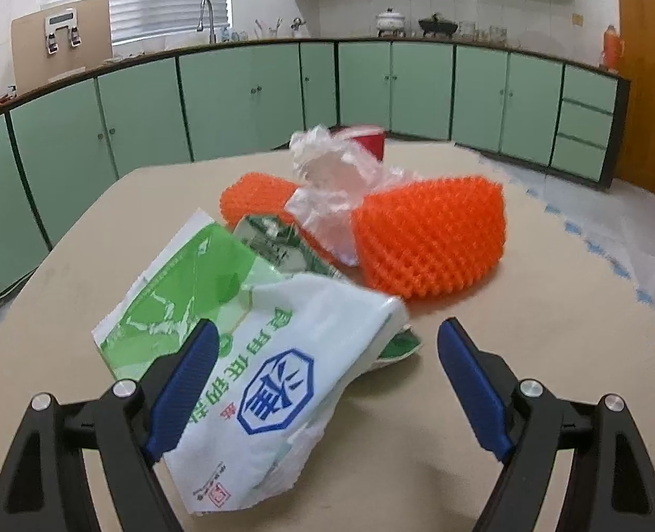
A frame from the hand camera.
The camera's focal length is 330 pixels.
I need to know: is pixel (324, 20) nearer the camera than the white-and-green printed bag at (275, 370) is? Nope
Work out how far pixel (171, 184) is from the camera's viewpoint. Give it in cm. 41.1
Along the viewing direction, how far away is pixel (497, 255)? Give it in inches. 8.2
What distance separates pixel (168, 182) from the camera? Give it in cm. 42.0
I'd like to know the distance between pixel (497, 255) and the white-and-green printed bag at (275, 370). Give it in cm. 17.3
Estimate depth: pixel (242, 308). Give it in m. 0.145
